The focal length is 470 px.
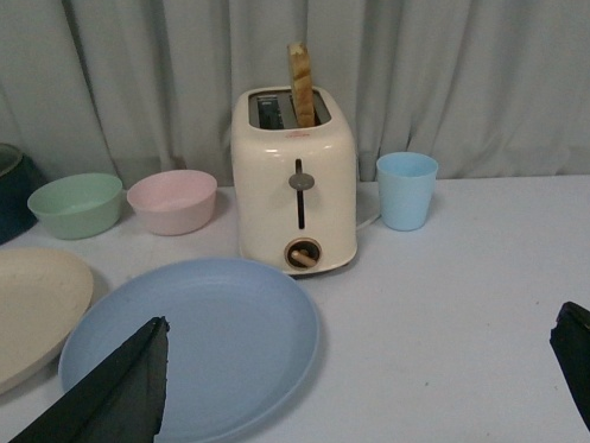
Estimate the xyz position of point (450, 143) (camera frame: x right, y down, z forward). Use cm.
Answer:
(22.6, -11.4, 68.1)

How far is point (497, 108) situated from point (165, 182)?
485mm

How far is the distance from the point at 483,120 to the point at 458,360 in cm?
37.2

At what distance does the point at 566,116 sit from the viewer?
0.660m

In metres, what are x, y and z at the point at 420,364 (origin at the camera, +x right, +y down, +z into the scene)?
(0.114, 0.129, 0.426)

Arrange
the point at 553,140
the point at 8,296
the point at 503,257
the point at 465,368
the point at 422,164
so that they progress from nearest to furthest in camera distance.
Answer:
1. the point at 465,368
2. the point at 8,296
3. the point at 503,257
4. the point at 422,164
5. the point at 553,140

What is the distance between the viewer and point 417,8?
56.1 centimetres

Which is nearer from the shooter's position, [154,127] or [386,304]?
[386,304]

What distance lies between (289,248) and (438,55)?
32.4 cm

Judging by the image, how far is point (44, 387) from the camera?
415 millimetres

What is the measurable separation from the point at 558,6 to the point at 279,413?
57.3 cm

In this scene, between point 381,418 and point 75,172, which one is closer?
point 381,418

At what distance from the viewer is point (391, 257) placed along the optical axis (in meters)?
0.566

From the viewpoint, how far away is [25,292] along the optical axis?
522 millimetres

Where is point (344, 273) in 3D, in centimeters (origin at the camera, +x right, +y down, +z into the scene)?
(5.7, 6.0, 54.2)

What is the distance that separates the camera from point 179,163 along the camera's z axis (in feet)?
2.302

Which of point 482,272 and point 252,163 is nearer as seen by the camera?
point 252,163

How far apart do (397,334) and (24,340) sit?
14.18 inches

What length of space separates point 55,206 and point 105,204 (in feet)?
0.319

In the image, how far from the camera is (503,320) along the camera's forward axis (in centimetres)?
47.0

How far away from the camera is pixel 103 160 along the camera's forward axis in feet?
2.295

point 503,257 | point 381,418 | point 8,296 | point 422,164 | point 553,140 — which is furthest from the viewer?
point 553,140

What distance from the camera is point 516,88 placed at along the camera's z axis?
631 mm
